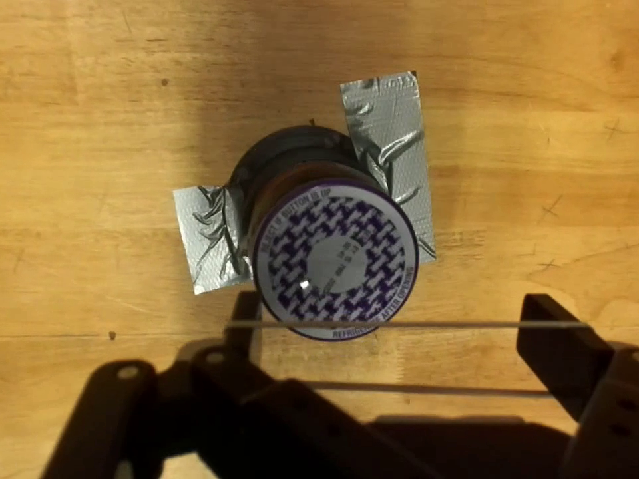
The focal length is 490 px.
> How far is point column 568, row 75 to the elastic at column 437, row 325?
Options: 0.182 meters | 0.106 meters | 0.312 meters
0.182 meters
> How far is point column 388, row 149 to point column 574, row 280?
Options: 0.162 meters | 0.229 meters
0.162 meters
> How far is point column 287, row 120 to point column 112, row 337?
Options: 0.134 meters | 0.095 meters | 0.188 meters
0.188 meters
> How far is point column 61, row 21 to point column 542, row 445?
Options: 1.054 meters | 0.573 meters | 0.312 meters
0.312 meters
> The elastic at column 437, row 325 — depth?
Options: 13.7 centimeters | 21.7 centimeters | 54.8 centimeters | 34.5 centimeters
34.5 centimeters
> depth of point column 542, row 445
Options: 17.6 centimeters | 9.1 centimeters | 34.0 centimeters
9.1 centimeters
